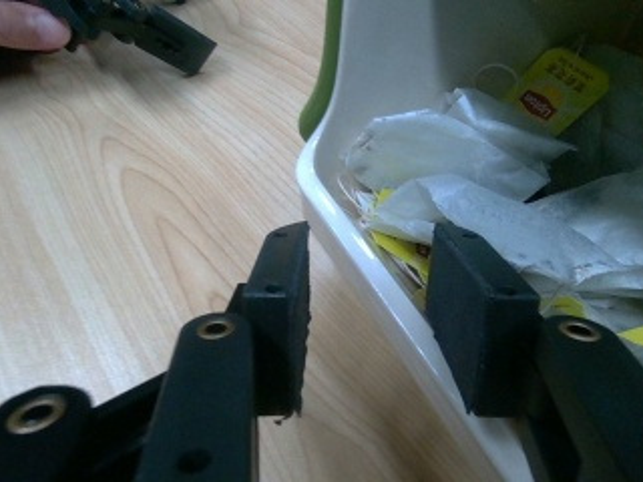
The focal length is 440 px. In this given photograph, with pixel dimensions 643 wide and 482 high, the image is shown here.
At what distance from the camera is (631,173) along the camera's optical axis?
0.119 meters

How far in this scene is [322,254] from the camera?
0.185 m

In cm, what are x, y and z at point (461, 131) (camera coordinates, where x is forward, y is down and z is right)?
(12.8, -3.2, 4.1)

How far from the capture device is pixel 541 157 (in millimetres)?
136

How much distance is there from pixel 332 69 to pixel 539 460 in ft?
0.331

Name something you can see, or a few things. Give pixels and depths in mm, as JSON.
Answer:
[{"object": "box", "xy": [344, 189], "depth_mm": 137}]

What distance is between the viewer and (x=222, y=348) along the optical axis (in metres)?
0.066

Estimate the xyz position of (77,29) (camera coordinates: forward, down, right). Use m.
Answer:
(0.225, -0.109, -0.126)

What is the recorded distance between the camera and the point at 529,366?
0.232ft

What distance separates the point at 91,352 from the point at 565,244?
0.159 meters

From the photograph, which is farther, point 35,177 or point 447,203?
point 35,177

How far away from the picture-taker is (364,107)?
0.424 feet

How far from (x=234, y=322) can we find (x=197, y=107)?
0.204 metres

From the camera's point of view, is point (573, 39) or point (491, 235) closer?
point (491, 235)

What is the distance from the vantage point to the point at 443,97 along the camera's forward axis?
0.137 m

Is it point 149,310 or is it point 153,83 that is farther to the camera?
point 153,83

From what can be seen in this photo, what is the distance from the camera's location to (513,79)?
15.2 centimetres
